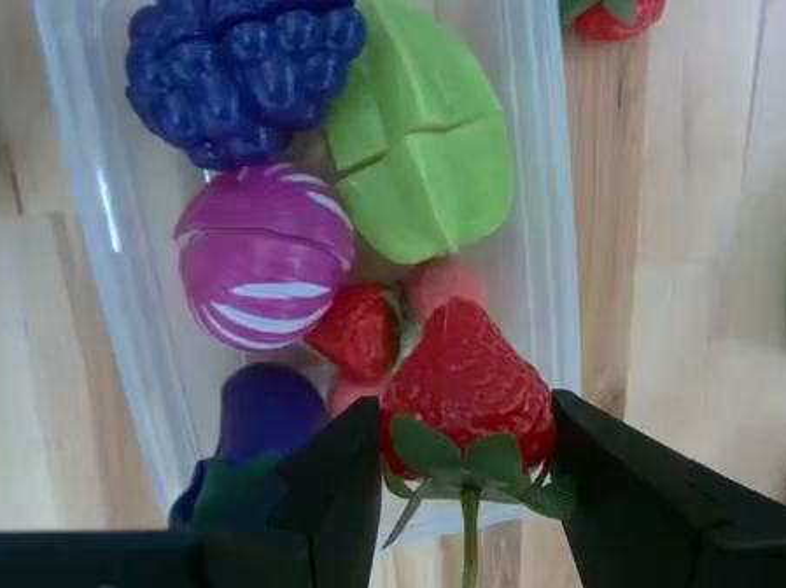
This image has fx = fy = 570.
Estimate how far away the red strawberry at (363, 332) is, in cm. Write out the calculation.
True size ≈ 2.8 cm
Endpoints: (338, 367), (392, 293)
Size in the image = √((392 − 338)² + (367 − 293)²) = 92 px
Distance from the camera = focal length × true size ÷ size in the image = 570 × 2.8 ÷ 92 = 17.3 cm
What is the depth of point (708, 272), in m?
0.226
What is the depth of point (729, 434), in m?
0.244
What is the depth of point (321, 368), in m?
0.200
